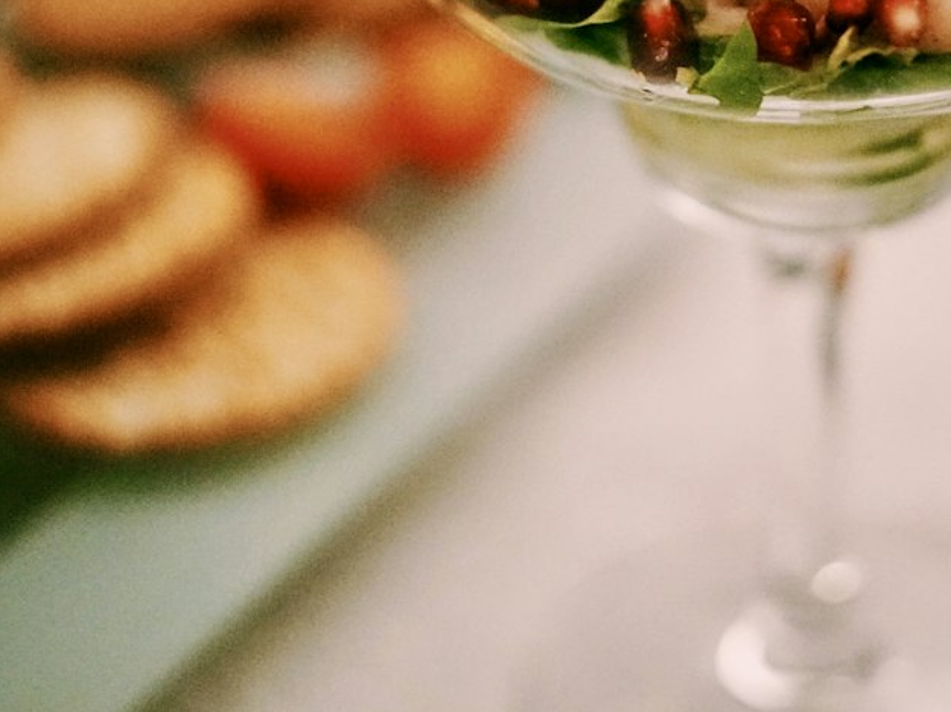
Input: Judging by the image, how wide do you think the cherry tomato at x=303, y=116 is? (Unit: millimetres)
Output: Around 23 mm
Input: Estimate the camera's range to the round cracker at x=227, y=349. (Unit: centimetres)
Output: Around 40.8 cm
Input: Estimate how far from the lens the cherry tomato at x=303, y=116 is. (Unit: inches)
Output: Around 17.4 in
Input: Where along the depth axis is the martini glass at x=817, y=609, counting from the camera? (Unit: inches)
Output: Around 15.6 in
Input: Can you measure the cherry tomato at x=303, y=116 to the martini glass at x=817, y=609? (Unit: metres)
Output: Around 0.103 m
